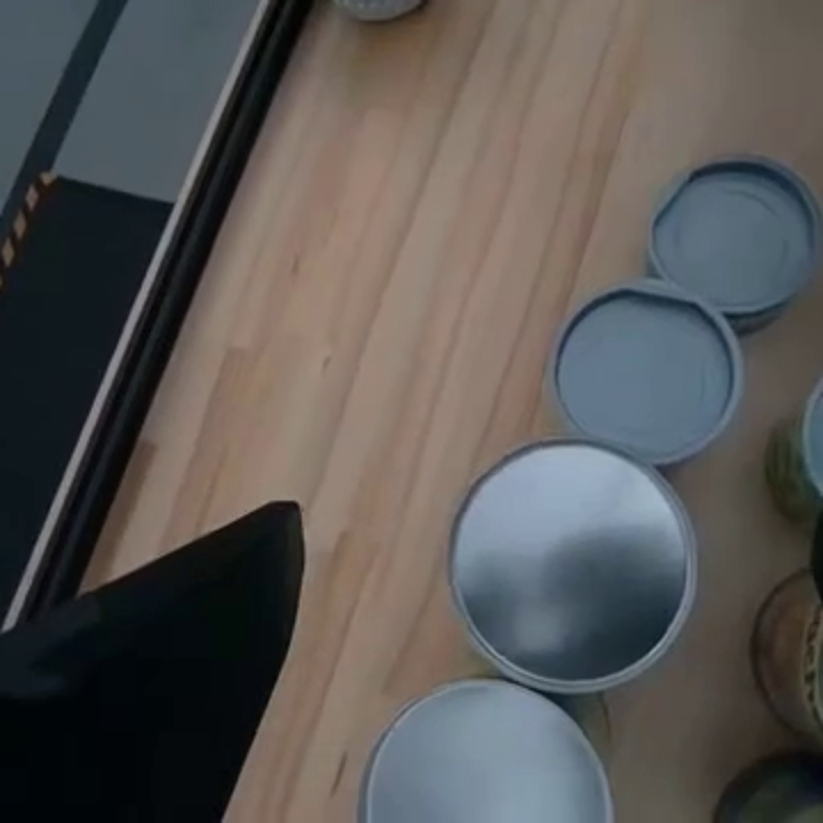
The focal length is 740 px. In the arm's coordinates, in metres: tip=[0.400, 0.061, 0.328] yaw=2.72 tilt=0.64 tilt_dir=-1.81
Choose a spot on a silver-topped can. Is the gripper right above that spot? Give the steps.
Silver-topped can: pixel (570, 563)
Spot straight below the gripper: (595, 584)
Offset right in the image ≈ -0.007 m
Offset up in the image ≈ 0.006 m
Image right, in the arm's axes = (cos(yaw), sin(yaw)) = (cos(2.72), sin(2.72)) = (-0.912, 0.409)
Image up, in the arm's axes = (-sin(yaw), cos(yaw)) = (-0.409, -0.912)
Move = offset right × image right + offset up × image up = -0.007 × (-0.912, 0.409) + 0.006 × (-0.409, -0.912) = (0.004, -0.008) m
New position = tip + move = (0.400, 0.061) + (0.004, -0.008) = (0.404, 0.053) m
Length of the move = √(0.004² + (-0.008)²) = 0.009 m
Lined up (within 0.02 m)? 0.009 < 0.02, so yes
